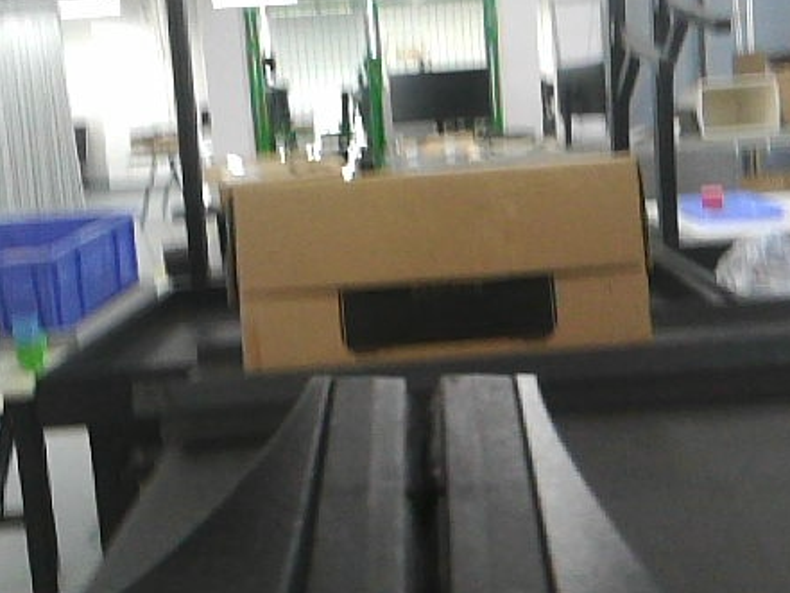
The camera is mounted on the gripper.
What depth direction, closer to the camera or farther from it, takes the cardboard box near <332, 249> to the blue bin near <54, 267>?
farther

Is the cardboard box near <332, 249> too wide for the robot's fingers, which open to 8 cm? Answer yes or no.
yes

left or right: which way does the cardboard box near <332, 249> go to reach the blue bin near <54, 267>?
left

